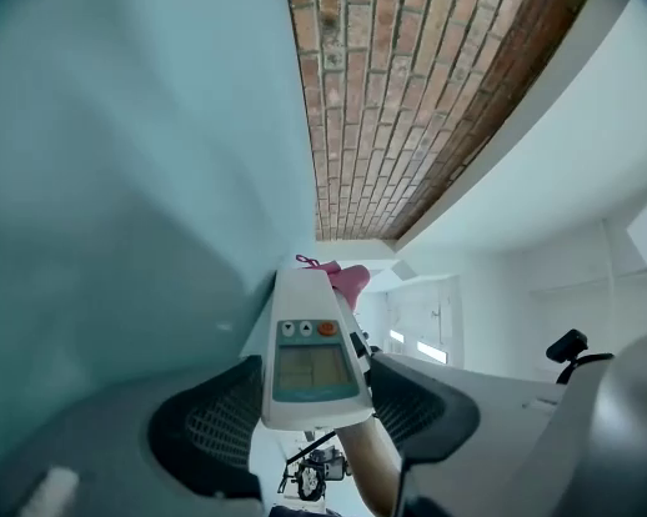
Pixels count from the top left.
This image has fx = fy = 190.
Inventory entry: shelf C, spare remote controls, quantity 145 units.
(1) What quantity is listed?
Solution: The listed quantity is 145 units.
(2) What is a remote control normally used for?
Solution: Operating an appliance from a distance
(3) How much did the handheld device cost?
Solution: Can't tell from the photo
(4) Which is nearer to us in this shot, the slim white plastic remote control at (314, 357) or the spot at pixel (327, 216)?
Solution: The slim white plastic remote control at (314, 357)
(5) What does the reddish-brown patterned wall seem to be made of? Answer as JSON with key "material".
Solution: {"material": "brick"}
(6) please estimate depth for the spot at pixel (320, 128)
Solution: 22.1 inches
